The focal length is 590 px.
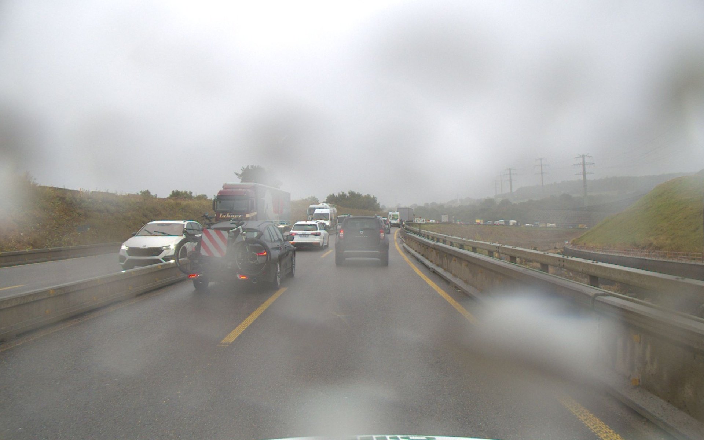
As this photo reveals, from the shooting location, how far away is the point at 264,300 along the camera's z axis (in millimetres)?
11185

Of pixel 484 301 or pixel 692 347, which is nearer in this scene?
pixel 692 347

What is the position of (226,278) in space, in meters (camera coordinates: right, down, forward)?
(-2.42, 1.09, 10.88)

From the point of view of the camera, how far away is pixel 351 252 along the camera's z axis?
19.0 metres

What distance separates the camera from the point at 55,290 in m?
8.55

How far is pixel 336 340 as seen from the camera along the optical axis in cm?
747

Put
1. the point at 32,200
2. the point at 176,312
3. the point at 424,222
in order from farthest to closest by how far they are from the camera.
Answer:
the point at 32,200
the point at 424,222
the point at 176,312

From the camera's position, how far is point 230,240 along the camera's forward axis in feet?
36.0

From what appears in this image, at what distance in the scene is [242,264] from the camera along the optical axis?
1098 cm

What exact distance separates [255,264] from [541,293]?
5.54 meters

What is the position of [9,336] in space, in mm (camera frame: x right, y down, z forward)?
(-4320, 1414, 7350)

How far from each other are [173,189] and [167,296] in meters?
1.85

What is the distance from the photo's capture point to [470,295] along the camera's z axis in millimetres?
11511

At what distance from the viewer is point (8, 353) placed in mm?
6776

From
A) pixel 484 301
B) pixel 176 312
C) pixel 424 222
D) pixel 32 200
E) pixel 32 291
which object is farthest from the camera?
pixel 32 200

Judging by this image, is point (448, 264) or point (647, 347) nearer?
point (647, 347)

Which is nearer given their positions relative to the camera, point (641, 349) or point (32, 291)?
point (641, 349)

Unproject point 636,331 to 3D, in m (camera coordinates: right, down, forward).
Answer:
(2.29, 0.90, 4.87)

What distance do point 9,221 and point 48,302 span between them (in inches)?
1032

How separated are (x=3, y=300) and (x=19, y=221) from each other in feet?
89.6

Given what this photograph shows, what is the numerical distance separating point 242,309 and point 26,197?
2805 cm

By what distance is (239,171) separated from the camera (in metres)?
11.0

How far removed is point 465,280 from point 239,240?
454 centimetres
